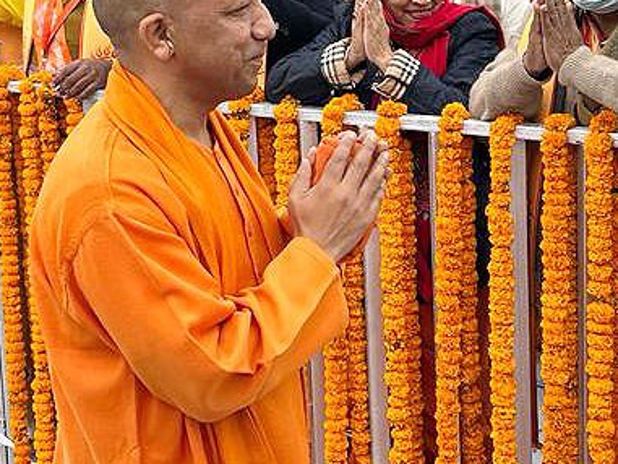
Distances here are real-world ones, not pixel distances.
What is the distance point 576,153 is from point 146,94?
1.32 m

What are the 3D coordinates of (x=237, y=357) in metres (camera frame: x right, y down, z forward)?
(-0.11, 0.20, 2.01)

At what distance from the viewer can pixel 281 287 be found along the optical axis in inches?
81.9

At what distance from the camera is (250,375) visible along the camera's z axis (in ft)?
6.64

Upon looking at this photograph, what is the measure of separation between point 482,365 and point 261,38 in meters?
1.59

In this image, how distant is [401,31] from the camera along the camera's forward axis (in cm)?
379

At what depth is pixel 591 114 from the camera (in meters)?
3.14

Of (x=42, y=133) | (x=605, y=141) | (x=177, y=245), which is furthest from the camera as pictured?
(x=42, y=133)

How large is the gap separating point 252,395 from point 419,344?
4.99ft

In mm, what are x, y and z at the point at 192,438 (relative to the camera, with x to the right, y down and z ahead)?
(-197, 348, 2172)

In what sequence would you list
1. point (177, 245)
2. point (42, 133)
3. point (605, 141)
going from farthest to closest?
1. point (42, 133)
2. point (605, 141)
3. point (177, 245)

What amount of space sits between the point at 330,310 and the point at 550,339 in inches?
46.5

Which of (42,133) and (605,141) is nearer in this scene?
(605,141)

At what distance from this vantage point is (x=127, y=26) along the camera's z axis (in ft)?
7.07

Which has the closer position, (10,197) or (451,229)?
(451,229)

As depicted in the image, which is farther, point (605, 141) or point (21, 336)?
point (21, 336)

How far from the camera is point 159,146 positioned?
2.11m

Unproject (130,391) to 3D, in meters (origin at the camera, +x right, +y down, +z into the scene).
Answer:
(-0.30, 0.27, 2.14)

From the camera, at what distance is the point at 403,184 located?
11.1ft

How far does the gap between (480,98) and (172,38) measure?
1278 millimetres

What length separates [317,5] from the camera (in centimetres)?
449

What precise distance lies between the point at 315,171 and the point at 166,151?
28 centimetres

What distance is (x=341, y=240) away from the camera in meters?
2.16
